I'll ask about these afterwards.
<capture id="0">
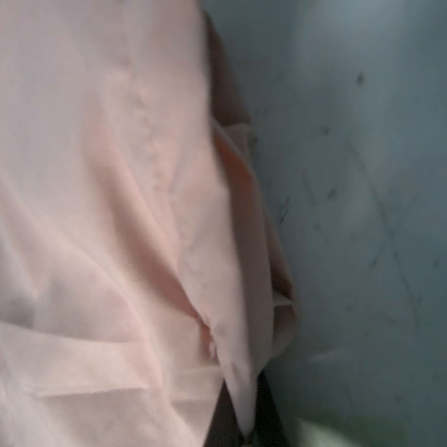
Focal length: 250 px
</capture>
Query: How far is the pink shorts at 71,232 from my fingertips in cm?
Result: The gap is 7.8 centimeters.
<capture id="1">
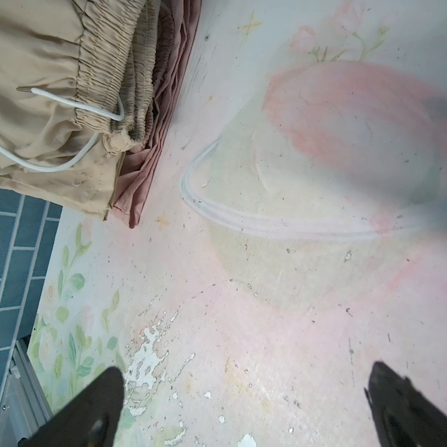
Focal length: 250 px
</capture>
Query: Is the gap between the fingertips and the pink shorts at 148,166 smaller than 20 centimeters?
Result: Nope.
